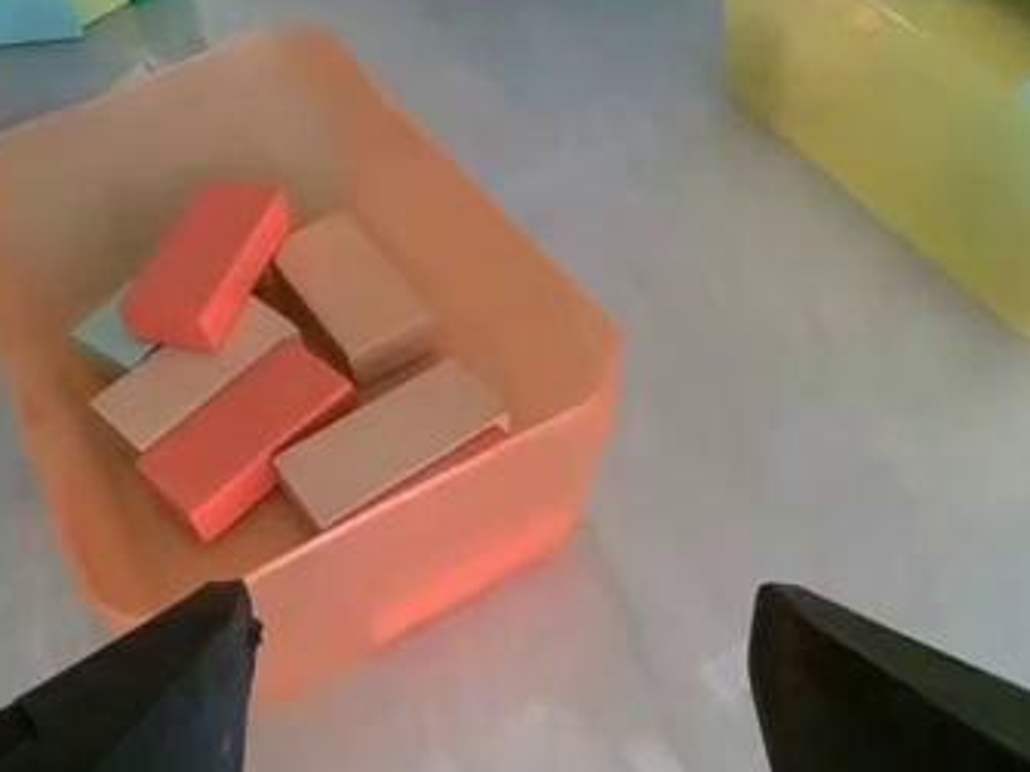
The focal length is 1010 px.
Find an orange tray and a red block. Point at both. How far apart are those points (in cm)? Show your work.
Orange tray: pixel (272, 112), depth ≈ 32.3 cm
Red block: pixel (210, 462), depth ≈ 27.7 cm
Offset across the image ≈ 11.4 cm
Depth offset = 32.3 - 27.7 = 4.6 cm
Straight-line distance = √(offset across the image² + depth offset²) = √(11.4² + 4.6²) = 12.3 cm
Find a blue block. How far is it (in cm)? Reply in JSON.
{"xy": [13, 7], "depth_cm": 45.4}
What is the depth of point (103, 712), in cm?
7.3
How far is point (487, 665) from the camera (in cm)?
25.1
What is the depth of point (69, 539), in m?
0.206
